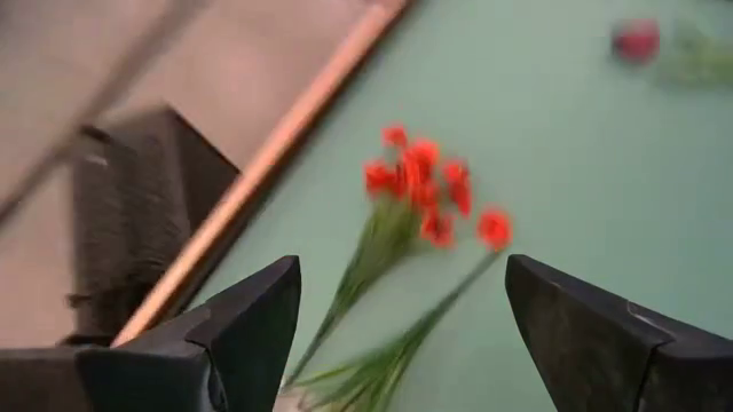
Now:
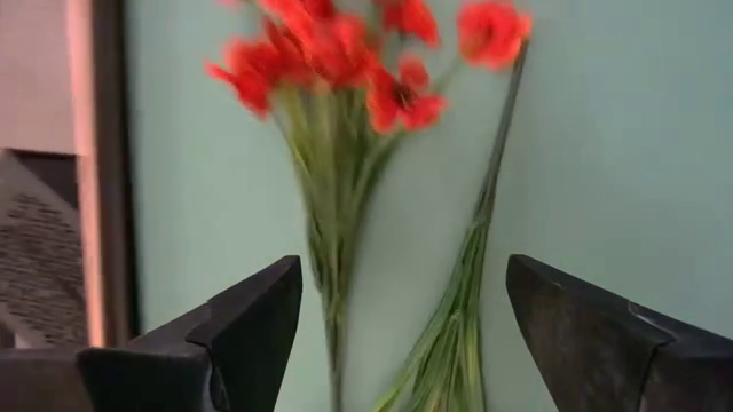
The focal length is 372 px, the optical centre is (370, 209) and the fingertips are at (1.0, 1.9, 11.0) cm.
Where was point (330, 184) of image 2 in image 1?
[377, 250]
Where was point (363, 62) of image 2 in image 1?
[431, 203]
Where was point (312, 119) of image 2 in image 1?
[389, 213]
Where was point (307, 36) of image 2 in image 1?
[412, 179]
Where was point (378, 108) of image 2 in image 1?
[424, 226]
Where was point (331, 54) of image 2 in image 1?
[419, 192]
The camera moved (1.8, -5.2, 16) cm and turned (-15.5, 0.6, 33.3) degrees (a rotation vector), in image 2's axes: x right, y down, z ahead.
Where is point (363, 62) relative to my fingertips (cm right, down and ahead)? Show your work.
In image 1: (431, 203)
Lens distortion: small
Corrected for the turn = (431, 203) rotated by (15.5, -0.6, -33.3) degrees = (387, 71)
Shift in x = 387 − 363 = 24 px
Pixels from centre = 387 − 370 = 17 px
Depth = (focal length × move right − pixels from centre × move ahead) ÷ shift = (372 × 1.8 − 17 × 16) ÷ 24 = (669.6 − 272) ÷ 24 = 397.6 ÷ 24 = 16.6 cm
Right of the camera = (x − centre x) × depth ÷ focal length = (363 − 370) × 16.6 ÷ 372 = -0.3 cm
Down from the camera = (y − centre y) × depth ÷ focal length = (62 − 209) × 16.6 ÷ 372 = -6.6 cm
From the fingertips = (right, down, depth) − fingertips = (-0.3, -6.6, 16.6) − (1.0, 1.9, 11.0) = (-1.3, -8.5, 5.6) cm
Between the fingers? no
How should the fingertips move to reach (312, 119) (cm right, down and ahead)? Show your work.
In image 1: (389, 213)
Lens distortion: small
Corrected for the turn = (389, 213) rotated by (15.5, -0.6, -33.3) degrees = (356, 105)
Shift in x = 356 − 312 = 44 px
Pixels from centre = 356 − 370 = -14 px
Depth = (focal length × move right − pixels from centre × move ahead) ÷ shift = (372 × 1.8 − (-14) × 16) ÷ 44 = (669.6 − (-224)) ÷ 44 = 893.6 ÷ 44 = 20.3 cm
Right of the camera = (x − centre x) × depth ÷ focal length = (312 − 370) × 20.3 ÷ 372 = -3.2 cm
Down from the camera = (y − centre y) × depth ÷ focal length = (119 − 209) × 20.3 ÷ 372 = -4.9 cm
From the fingertips = (right, down, depth) − fingertips = (-3.2, -4.9, 20.3) − (1.0, 1.9, 11.0) = (-4.2, -6.8, 9.3) cm
Between the fingers? no
